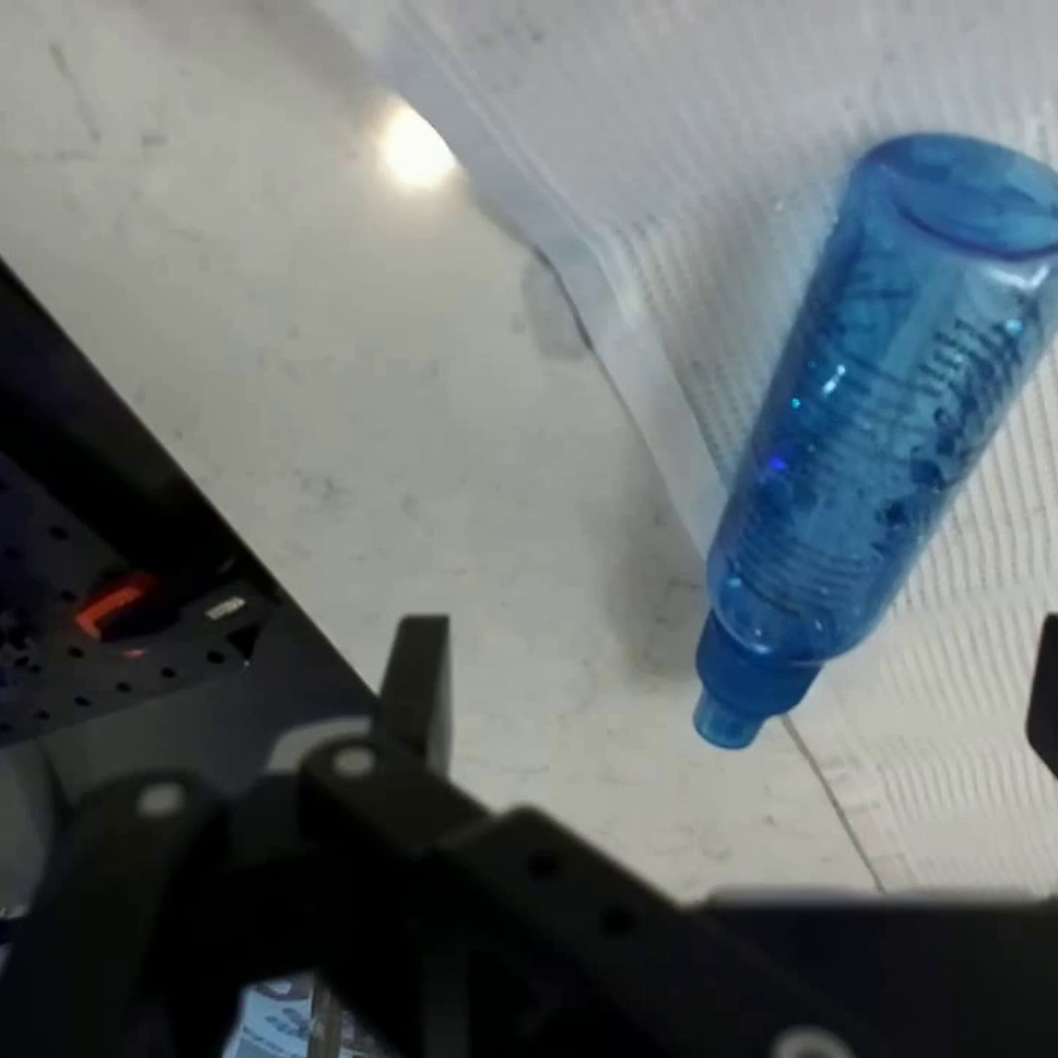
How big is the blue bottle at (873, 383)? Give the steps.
True span ≈ 9.5 cm
Endpoints: (698, 669), (1015, 153)
Apparent span = √((1015 − 698)² + (669 − 153)²) = 606 px
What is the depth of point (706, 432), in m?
0.184
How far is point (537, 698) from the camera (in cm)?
24.7
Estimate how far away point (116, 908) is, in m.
0.092
